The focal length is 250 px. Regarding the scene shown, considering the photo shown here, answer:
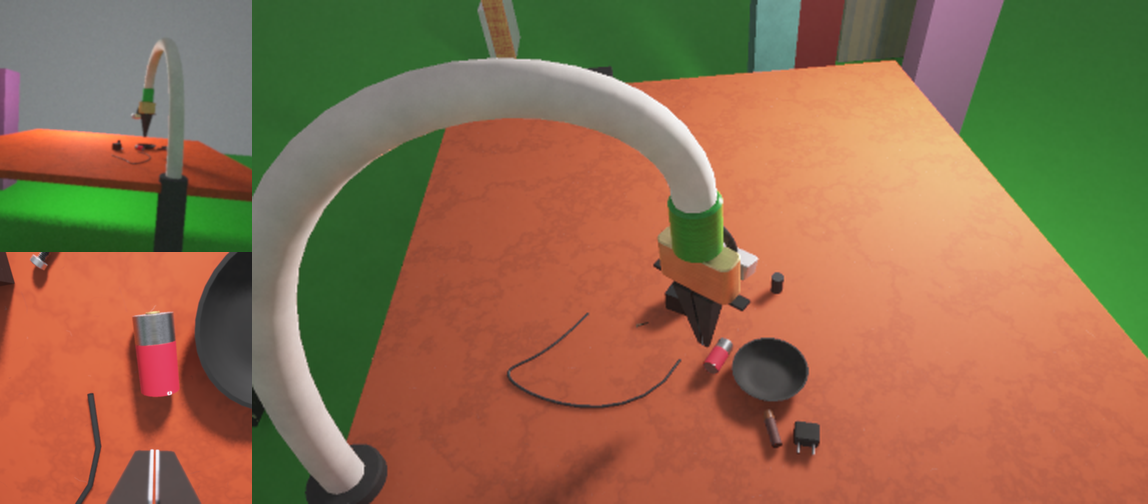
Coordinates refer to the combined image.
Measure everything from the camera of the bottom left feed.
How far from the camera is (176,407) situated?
0.180 m

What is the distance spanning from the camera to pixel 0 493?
8.57 inches

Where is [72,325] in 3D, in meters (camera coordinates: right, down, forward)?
(-0.036, -0.036, 0.172)

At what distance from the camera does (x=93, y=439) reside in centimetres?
19.5

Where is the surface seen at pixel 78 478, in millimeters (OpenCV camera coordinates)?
(-38, 82, 206)

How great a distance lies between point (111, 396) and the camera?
18.3cm

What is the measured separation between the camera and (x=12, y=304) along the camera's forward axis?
0.173m

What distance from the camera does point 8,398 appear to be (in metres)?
0.193

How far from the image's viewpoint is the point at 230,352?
0.160m

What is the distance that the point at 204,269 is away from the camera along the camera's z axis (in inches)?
6.01

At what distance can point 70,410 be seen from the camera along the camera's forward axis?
19.0 centimetres

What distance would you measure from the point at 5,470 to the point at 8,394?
67 millimetres

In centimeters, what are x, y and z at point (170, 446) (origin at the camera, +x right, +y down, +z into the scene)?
(3.5, 5.4, 19.0)

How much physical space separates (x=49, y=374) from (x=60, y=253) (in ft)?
0.264
